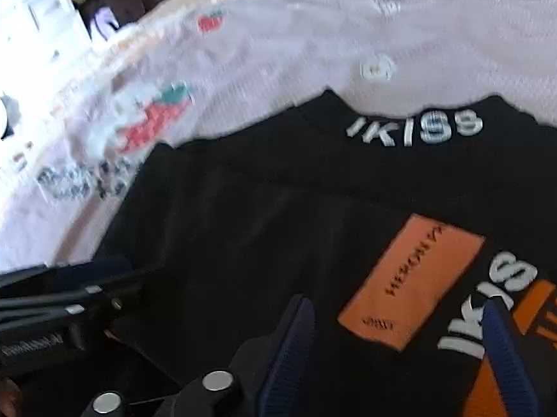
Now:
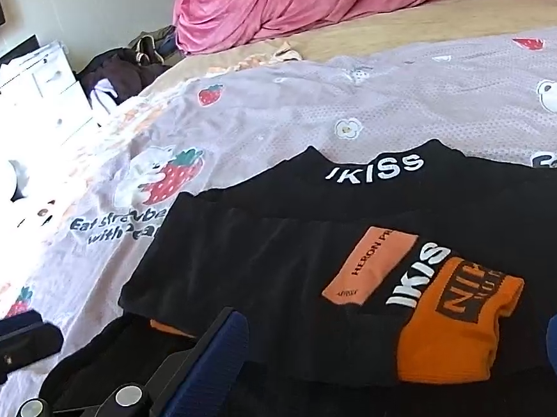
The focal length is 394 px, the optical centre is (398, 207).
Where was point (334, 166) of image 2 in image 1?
[359, 117]
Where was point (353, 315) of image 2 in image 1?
[389, 364]
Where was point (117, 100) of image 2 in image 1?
[117, 30]
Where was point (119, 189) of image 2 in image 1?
[94, 132]
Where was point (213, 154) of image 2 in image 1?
[205, 91]
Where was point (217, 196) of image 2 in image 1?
[203, 148]
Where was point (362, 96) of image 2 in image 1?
[394, 29]
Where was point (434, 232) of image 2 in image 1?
[504, 231]
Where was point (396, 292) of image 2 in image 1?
[454, 329]
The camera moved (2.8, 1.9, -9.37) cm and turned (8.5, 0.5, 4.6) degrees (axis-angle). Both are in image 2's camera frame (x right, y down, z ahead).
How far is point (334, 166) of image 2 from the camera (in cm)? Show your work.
Match in image 1: (359, 117)
Lens distortion: small
With the camera's turn undone = (359, 117) rotated by (-8.5, -0.5, -4.6) degrees = (352, 180)
Parallax in x = 352 - 334 = 18 px
Pixels from centre = 352 - 398 = -46 px
Depth = (focal length · move right - pixels from centre · move ahead) / parallax = (394 · 2.8 - (-46) · (-9.37)) / 18 = (1103.2 - 431.02) / 18 = 672.18 / 18 = 37.3 cm
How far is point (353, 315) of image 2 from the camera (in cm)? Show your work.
Match in image 1: (389, 364)
Lens distortion: too large to triangulate
Depth ≈ 22.7 cm
